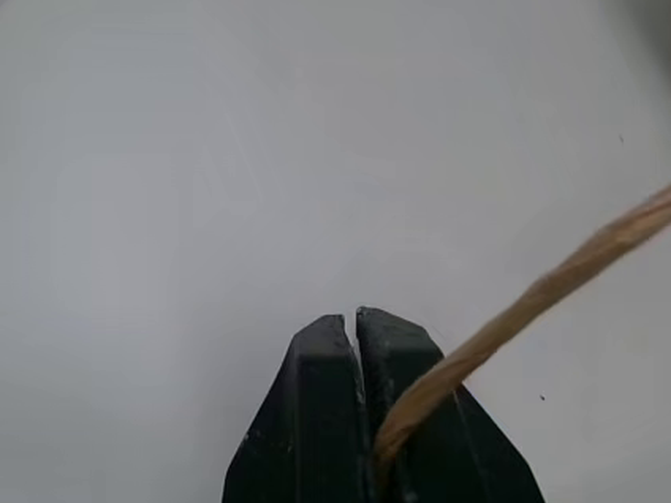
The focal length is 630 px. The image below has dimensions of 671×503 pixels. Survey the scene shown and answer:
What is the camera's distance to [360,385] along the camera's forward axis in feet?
0.241

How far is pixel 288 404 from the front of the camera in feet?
0.232

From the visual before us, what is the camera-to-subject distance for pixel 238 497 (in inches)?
2.49

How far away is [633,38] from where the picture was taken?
0.531 ft

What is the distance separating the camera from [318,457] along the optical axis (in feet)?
0.207

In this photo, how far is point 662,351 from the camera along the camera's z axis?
115mm

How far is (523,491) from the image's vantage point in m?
0.063

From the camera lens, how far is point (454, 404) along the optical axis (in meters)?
0.070
